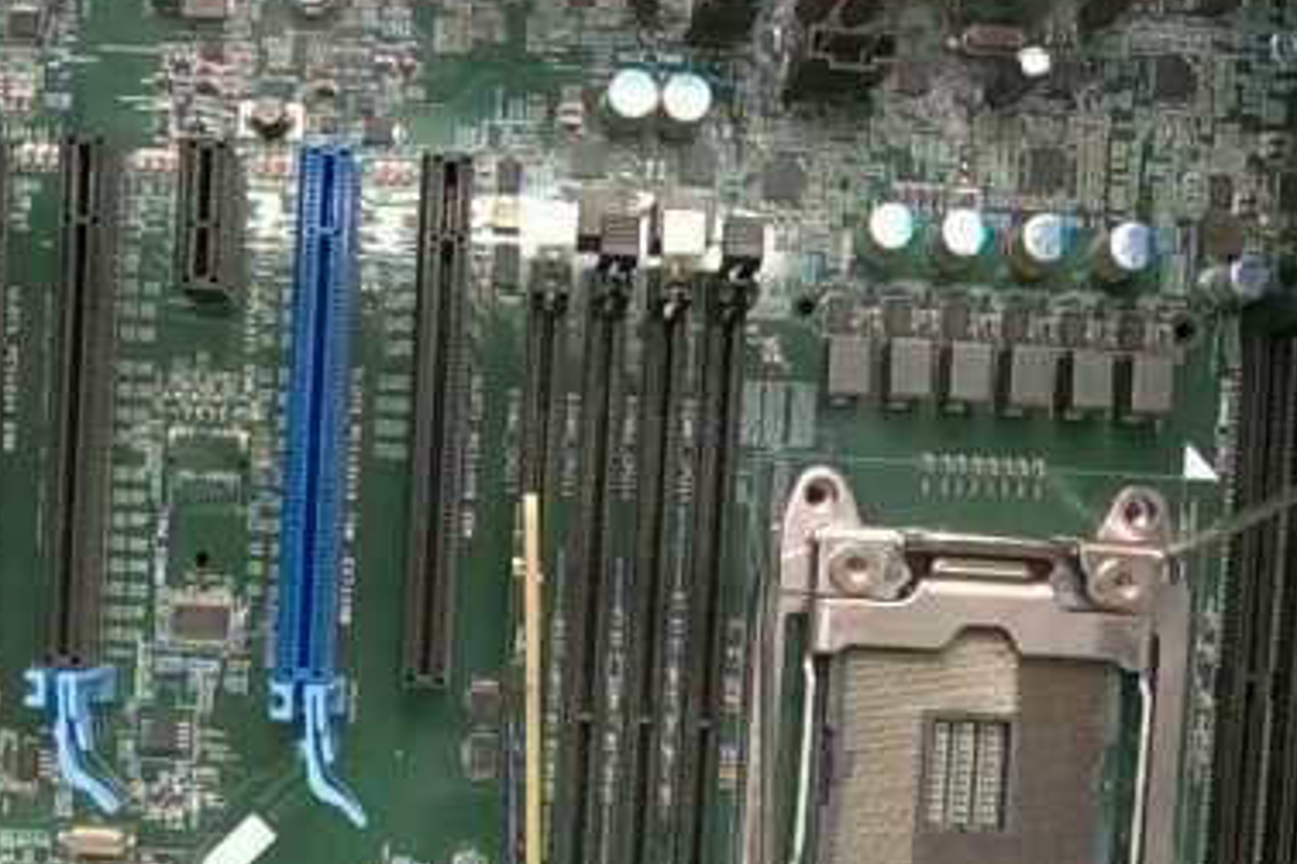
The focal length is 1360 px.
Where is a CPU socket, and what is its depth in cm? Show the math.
Position in the image: (965, 700)
Edge pixels: (743, 758), (1176, 783)
Apparent size = √((1176 - 743)² + (783 - 758)²) = 434 px
True size ≈ 7.7 cm
Depth = focal length · true size / apparent size = 1360 · 7.7 / 434 = 24.1 cm
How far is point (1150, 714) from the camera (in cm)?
23.4
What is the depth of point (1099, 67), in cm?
23.4
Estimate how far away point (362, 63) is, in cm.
23.4
